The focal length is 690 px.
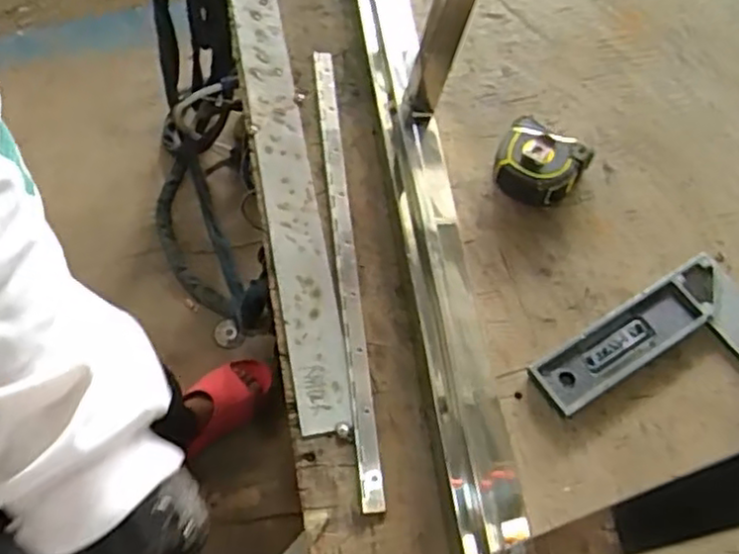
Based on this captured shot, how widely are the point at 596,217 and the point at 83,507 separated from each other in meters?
0.493

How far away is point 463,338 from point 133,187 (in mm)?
1232

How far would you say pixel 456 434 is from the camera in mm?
530

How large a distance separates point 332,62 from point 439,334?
0.313m

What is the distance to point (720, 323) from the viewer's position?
0.567m

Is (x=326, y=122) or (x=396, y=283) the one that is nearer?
(x=396, y=283)

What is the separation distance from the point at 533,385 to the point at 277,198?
277mm

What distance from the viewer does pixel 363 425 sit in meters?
0.526

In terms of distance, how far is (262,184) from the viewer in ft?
2.104

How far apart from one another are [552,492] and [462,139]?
12.79 inches

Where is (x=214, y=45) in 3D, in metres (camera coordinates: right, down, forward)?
(-0.324, -0.483, 1.438)

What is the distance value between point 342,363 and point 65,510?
0.991ft

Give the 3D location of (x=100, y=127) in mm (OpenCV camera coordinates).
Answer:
(-664, -370, 1694)

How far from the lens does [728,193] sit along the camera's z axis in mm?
634

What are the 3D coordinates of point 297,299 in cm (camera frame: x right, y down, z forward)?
(-6.1, 1.9, 58.1)

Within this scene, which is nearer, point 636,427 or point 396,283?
point 636,427

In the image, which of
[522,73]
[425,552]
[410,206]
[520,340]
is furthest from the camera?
[522,73]

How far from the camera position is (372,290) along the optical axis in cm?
58.6

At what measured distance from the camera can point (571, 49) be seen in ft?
2.349

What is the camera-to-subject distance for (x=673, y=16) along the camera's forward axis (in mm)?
735

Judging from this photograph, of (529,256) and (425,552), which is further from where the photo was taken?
(529,256)

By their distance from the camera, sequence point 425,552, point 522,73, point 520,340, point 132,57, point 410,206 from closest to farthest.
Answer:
point 425,552 → point 520,340 → point 410,206 → point 522,73 → point 132,57

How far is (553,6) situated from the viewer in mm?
742
